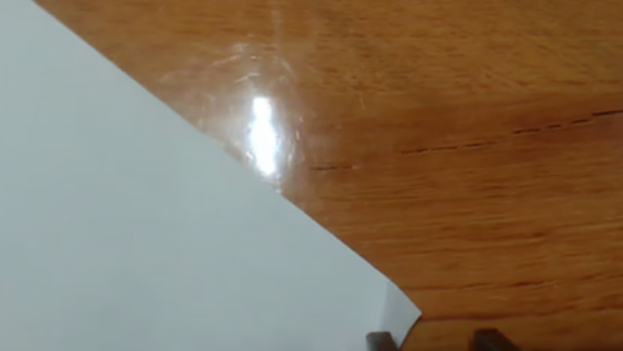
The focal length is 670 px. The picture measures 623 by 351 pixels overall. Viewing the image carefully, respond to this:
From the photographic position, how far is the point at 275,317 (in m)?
0.252

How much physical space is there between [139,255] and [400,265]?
0.099 meters

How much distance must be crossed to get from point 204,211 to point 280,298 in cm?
4.4

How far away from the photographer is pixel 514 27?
263 mm

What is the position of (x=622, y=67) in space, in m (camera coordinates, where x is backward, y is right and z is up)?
(-0.261, 0.121, 0.042)

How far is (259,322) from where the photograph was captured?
0.827ft

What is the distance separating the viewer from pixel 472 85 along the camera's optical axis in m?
0.261

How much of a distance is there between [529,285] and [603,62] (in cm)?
9.1

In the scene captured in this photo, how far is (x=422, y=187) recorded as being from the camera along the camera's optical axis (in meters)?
0.257

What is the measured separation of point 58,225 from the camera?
0.257 meters

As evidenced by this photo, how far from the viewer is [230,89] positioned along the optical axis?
0.262m

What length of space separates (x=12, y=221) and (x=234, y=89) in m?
0.098

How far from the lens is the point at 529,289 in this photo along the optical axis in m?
0.252

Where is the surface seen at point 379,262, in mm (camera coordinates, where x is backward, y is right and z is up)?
(-254, 26, -33)

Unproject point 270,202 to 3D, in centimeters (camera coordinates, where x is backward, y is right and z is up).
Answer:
(-25.7, -1.6, -1.0)

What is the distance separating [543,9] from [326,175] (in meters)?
0.107

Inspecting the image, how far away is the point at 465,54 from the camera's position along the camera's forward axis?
0.262 metres

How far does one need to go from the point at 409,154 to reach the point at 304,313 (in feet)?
0.239
